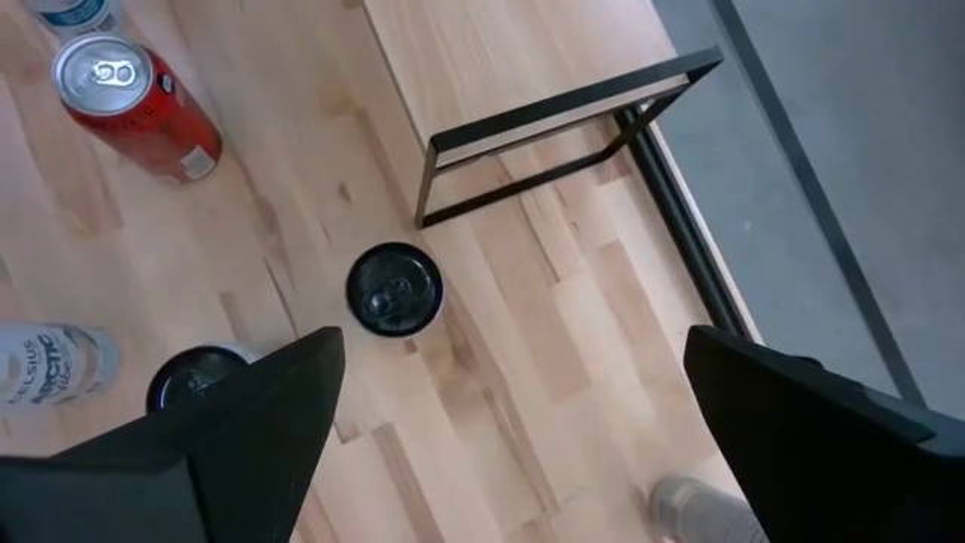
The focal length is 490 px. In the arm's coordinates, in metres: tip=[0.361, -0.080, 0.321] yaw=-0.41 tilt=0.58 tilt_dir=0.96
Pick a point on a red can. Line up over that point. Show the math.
Red can: pixel (125, 97)
Spot straight below the gripper: (442, 365)
Offset right in the picture ≈ -0.204 m
Offset up in the picture ≈ 0.156 m
Picture right, in the arm's axes = (cos(yaw), sin(yaw)) = (cos(-0.41), sin(-0.41)) = (0.917, -0.399)
Picture up, in the arm's axes = (-sin(yaw), cos(yaw)) = (0.399, 0.917)
Move = offset right × picture right + offset up × picture up = -0.204 × (0.917, -0.399) + 0.156 × (0.399, 0.917) = (-0.125, 0.224) m
New position = tip + move = (0.361, -0.080) + (-0.125, 0.224) = (0.236, 0.144) m
Length of the move = √((-0.125)² + 0.224²) = 0.257 m
Lined up before moving (within 0.02 m)? 0.257 ≥ 0.02, so no
